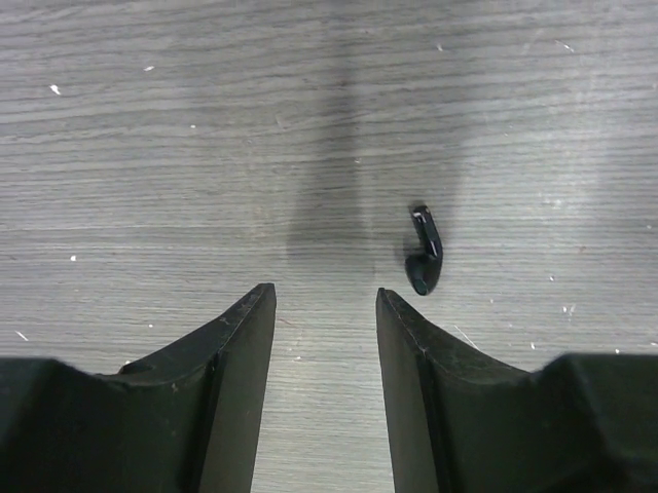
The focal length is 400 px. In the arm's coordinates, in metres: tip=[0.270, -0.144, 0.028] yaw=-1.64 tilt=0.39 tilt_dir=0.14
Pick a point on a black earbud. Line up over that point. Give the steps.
Black earbud: pixel (424, 266)
Spot straight below the gripper: (327, 270)
Offset right in the picture: about 0.038 m
Offset up in the picture: about 0.008 m
Picture right, in the arm's axes = (cos(yaw), sin(yaw)) = (cos(-1.64), sin(-1.64)) = (-0.069, -0.998)
Picture up, in the arm's axes = (-sin(yaw), cos(yaw)) = (0.998, -0.069)
Move = offset right * picture right + offset up * picture up = 0.038 * (-0.069, -0.998) + 0.008 * (0.998, -0.069) = (0.005, -0.038) m
Target = tip + move = (0.270, -0.144) + (0.005, -0.038) = (0.275, -0.182) m
Length of the move = sqrt(0.005^2 + (-0.038)^2) = 0.038 m
Already lined up (within 0.02 m)? 0.038 >= 0.02, so no
